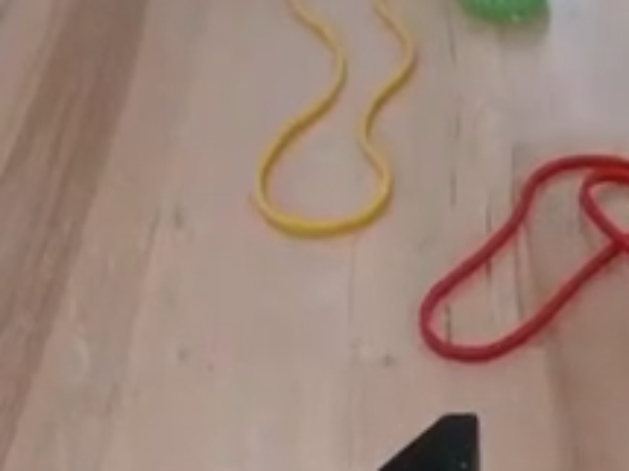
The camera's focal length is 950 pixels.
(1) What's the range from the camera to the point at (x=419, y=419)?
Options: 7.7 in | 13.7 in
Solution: 7.7 in
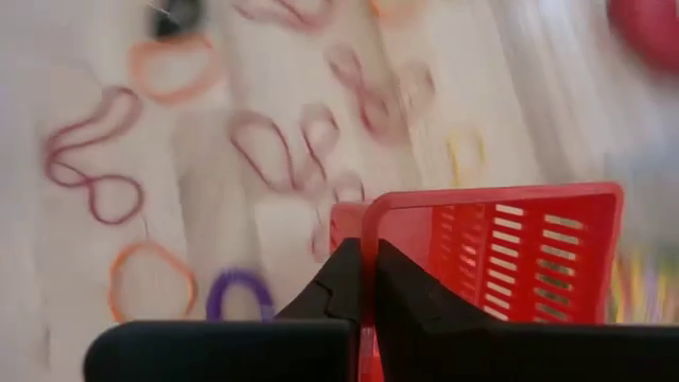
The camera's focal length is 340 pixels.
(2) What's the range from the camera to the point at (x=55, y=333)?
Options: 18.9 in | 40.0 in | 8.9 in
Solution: 8.9 in
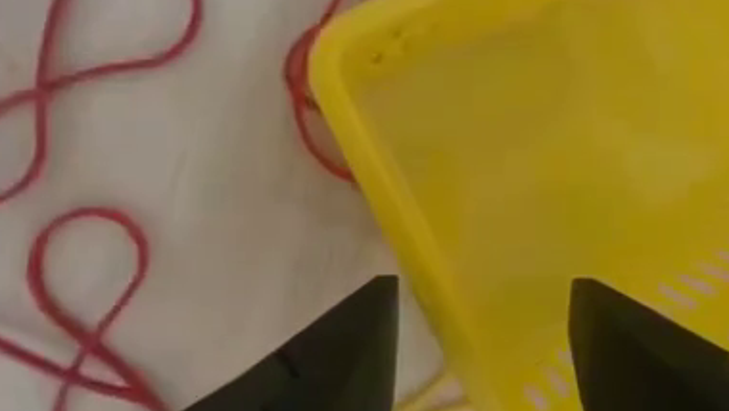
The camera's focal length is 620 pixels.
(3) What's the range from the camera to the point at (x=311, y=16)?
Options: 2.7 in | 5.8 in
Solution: 5.8 in
